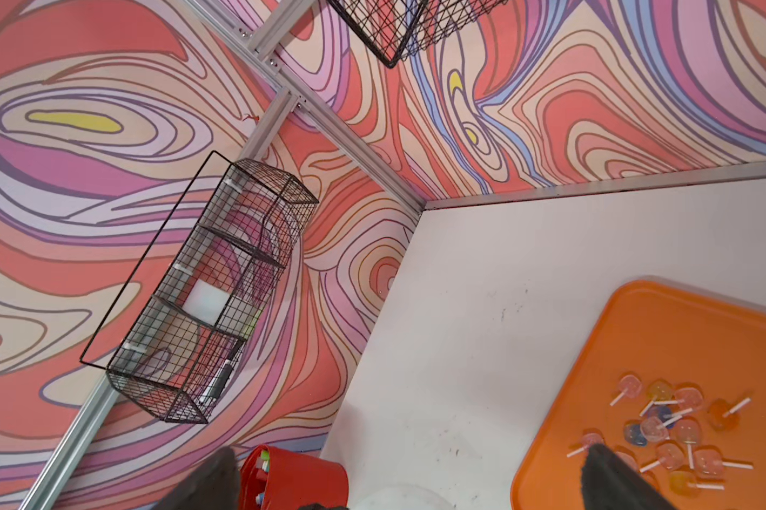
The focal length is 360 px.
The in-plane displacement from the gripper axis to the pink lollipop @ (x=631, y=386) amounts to 9.5 inches to the right and 8.4 inches down.
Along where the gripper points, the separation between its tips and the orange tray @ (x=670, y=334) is 10.6 inches.
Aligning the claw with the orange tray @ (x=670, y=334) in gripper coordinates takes 11.3 inches to the right and 6.5 inches down.
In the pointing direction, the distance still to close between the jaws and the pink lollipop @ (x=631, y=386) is 9.6 inches.
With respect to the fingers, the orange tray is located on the right.
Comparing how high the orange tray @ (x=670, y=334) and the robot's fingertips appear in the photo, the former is higher.
